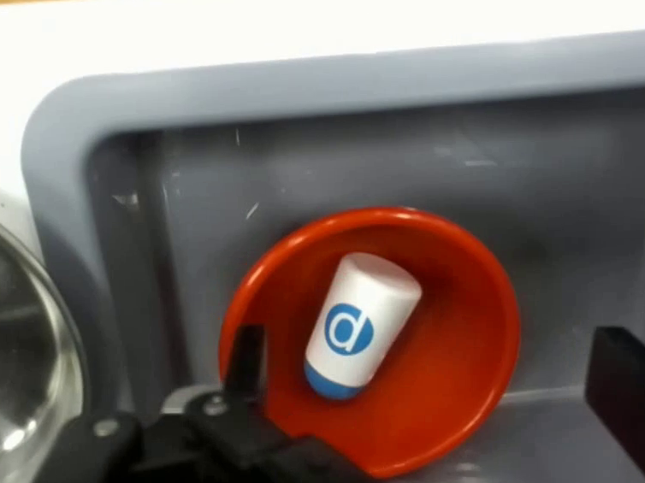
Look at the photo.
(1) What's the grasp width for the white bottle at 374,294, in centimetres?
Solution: The estimated width of the white bottle at 374,294 is 2.9 centimetres.
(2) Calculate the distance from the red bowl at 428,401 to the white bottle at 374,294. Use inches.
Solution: The distance of the red bowl at 428,401 from the white bottle at 374,294 is about 2.3 inches.
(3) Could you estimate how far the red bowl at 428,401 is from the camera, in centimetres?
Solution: The depth of the red bowl at 428,401 is 25.1 centimetres.
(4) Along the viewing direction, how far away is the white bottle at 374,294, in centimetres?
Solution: The range from the camera to the white bottle at 374,294 is 22.1 centimetres.
